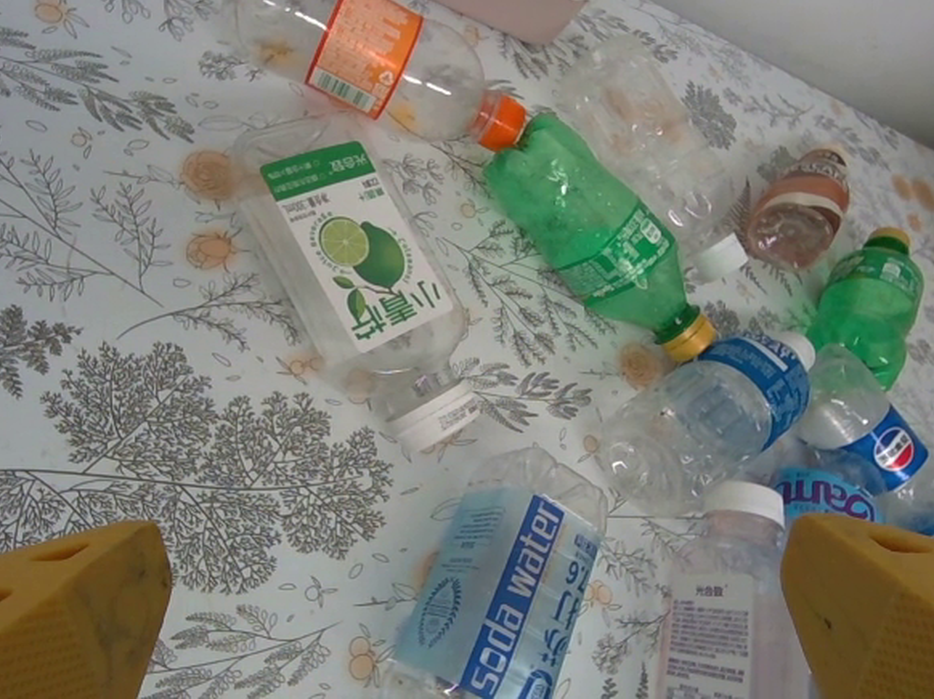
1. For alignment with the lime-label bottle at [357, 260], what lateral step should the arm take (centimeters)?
left by 5.0 cm
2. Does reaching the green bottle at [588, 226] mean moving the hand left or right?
right
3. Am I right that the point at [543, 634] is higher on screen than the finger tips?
no
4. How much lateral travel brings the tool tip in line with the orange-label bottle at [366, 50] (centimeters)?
left by 5.1 cm
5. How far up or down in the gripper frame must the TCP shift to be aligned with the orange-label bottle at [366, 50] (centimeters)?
up by 5.7 cm
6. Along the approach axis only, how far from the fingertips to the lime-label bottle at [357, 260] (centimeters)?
19.1 cm
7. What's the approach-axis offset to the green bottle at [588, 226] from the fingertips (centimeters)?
25.7 cm
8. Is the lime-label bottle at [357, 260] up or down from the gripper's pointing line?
down
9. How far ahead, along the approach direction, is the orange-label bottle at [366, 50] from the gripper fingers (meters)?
0.260 m
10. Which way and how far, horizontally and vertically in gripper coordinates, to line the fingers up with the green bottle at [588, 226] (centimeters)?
right by 6.3 cm; down by 3.1 cm
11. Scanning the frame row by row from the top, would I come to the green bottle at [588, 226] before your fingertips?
yes
